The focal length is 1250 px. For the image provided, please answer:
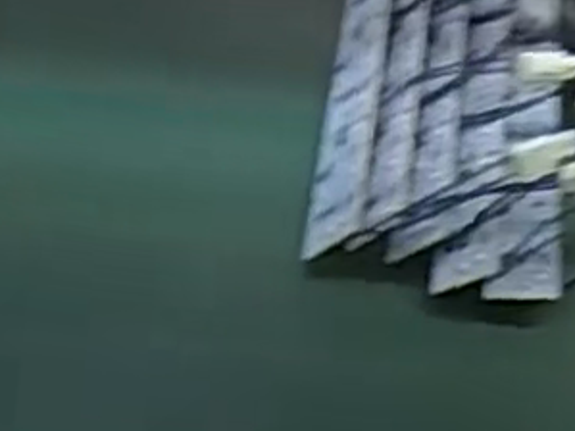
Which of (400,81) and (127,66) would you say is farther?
(127,66)

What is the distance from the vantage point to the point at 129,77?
574 mm

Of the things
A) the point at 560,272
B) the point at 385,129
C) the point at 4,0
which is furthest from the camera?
the point at 4,0

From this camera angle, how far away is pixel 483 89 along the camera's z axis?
1.578 feet

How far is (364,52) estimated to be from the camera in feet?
1.64

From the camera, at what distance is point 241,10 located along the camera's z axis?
1.936 ft

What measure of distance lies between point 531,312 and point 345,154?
91 mm

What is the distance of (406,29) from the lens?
506 millimetres

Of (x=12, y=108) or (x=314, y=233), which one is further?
(x=12, y=108)

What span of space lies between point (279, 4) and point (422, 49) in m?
0.12

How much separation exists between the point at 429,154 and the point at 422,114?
0.02 m

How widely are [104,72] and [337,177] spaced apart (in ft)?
0.54

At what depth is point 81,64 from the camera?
0.57 m

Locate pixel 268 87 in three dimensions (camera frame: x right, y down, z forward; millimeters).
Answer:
(-9, -59, 577)

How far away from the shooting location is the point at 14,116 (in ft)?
1.81

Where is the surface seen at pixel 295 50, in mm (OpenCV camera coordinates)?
(4, -77, 586)

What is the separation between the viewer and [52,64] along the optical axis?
56.8cm

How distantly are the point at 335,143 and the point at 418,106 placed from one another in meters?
0.04

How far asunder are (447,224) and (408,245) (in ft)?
0.05

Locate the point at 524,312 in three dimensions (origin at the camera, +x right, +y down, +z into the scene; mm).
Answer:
(81, 33, 424)

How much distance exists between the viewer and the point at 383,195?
1.436 feet

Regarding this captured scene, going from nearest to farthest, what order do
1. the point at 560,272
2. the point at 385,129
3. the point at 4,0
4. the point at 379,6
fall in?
the point at 560,272 → the point at 385,129 → the point at 379,6 → the point at 4,0

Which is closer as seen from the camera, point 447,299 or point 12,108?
point 447,299
